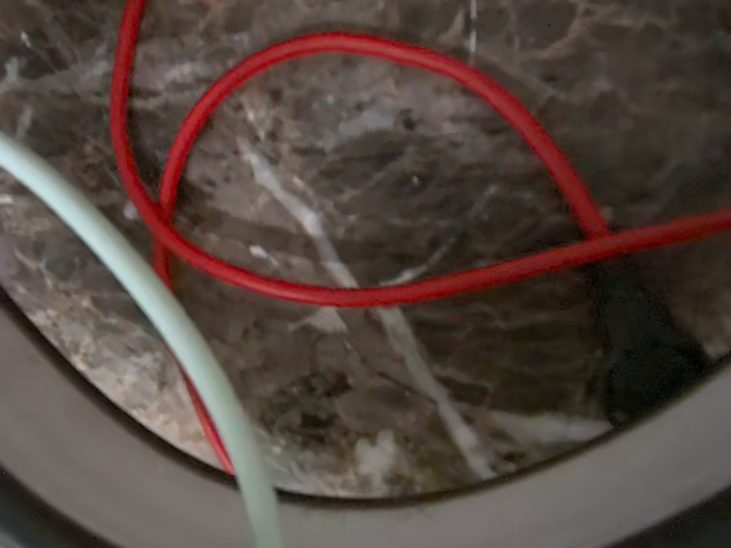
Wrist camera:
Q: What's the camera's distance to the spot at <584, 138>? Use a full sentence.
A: The spot at <584, 138> lies at roughly 12.0 cm from the camera.
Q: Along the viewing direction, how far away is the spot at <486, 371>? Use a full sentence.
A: The distance from the camera to the spot at <486, 371> is 12.5 cm.
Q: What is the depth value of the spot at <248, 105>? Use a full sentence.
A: The camera sees the spot at <248, 105> at a depth of 12.7 cm.
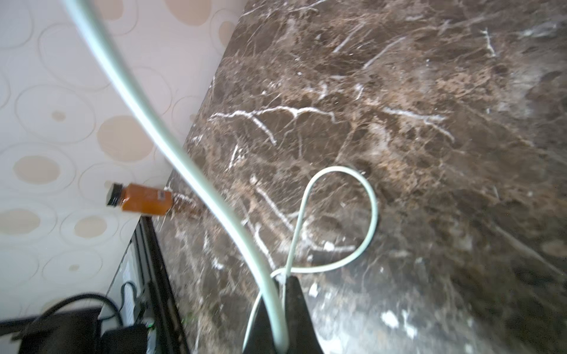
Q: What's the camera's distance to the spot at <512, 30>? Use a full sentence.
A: The spot at <512, 30> lies at roughly 13.8 cm from the camera.
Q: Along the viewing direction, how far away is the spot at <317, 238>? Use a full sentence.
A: The distance from the camera to the spot at <317, 238> is 19.2 cm.
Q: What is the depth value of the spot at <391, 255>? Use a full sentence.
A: The camera sees the spot at <391, 255> at a depth of 15.0 cm.
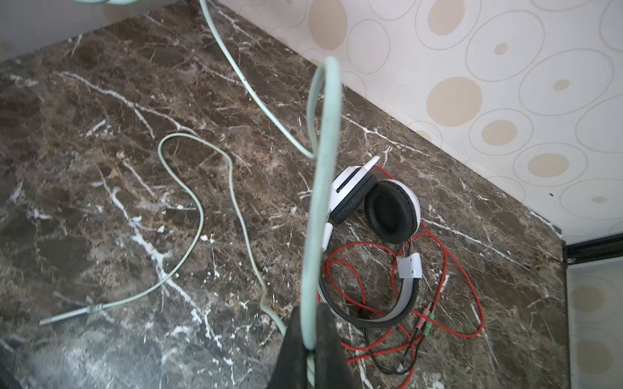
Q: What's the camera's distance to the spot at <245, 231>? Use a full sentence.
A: The spot at <245, 231> lies at roughly 35.3 cm from the camera.
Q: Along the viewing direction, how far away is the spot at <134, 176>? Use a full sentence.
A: The distance from the camera to the spot at <134, 176> is 35.5 cm.
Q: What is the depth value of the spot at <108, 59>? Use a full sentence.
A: The camera sees the spot at <108, 59> at a depth of 45.2 cm.
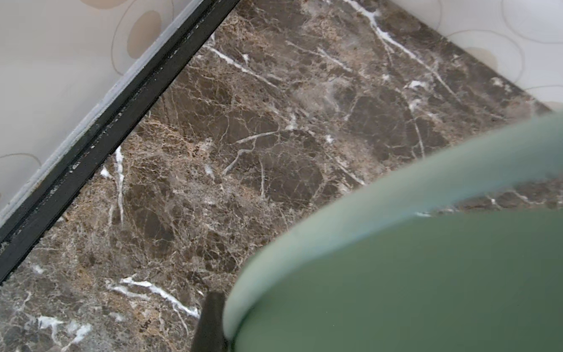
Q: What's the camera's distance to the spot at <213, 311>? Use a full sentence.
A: The spot at <213, 311> lies at roughly 8.3 cm from the camera.
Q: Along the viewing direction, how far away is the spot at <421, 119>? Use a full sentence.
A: The distance from the camera to the spot at <421, 119> is 35.2 cm.
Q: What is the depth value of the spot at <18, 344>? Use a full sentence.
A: The camera sees the spot at <18, 344> at a depth of 20.9 cm.
